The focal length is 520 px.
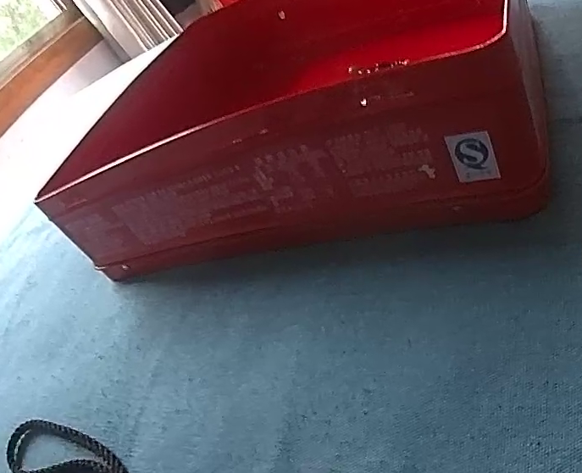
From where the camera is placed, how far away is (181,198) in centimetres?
23.1

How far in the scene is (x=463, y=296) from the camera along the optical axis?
0.552 ft

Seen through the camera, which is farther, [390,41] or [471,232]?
[390,41]

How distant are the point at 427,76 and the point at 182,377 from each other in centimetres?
14.8

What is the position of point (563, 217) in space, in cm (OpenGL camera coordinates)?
(9.8, 1.2, -17.2)

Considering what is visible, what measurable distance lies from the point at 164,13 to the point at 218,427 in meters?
2.328

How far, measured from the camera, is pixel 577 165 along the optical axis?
0.187 metres

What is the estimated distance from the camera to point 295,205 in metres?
0.213

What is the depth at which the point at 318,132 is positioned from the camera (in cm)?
18.4

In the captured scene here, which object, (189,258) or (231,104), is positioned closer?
(189,258)

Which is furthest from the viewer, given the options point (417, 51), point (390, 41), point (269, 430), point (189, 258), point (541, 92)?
point (390, 41)

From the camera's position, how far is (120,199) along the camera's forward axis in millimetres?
243

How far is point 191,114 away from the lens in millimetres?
392

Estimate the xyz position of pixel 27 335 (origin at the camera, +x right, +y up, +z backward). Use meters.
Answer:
(-0.179, -0.057, -0.318)

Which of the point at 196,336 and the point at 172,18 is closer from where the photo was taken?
the point at 196,336

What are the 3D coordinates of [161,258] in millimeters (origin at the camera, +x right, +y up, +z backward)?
(-68, -10, -268)

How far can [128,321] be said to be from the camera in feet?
0.853

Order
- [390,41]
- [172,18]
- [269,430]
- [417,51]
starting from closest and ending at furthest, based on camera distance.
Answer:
[269,430]
[417,51]
[390,41]
[172,18]

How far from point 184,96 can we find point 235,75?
0.058 meters

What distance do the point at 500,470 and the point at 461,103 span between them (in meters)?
0.111

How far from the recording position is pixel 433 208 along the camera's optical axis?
0.192 m

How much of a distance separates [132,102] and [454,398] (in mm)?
296

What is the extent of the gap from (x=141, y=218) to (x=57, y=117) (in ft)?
2.603
